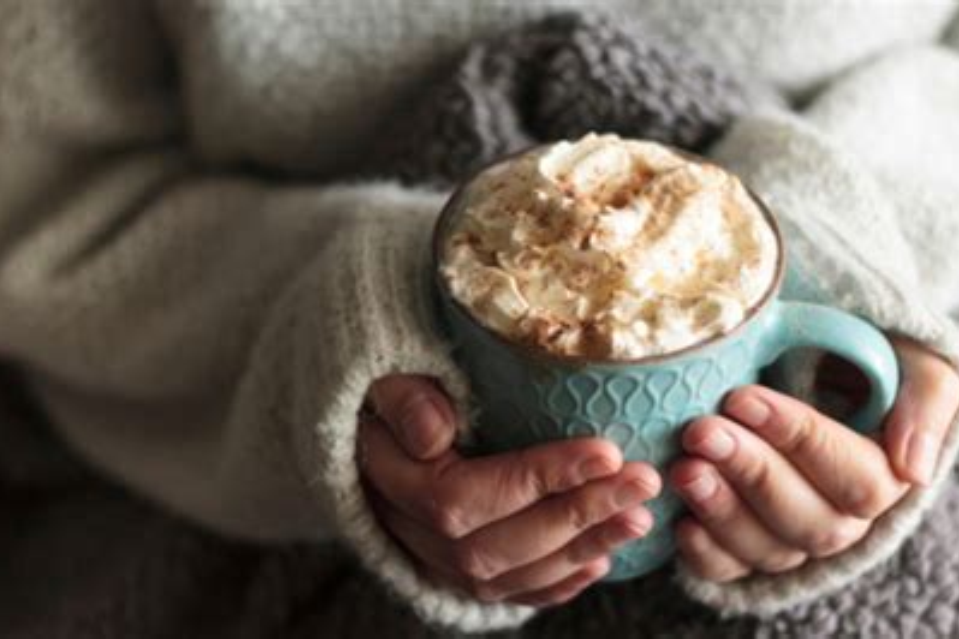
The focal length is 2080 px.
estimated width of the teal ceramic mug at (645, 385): 11 centimetres
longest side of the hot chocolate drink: 9 centimetres
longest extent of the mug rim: 9 centimetres
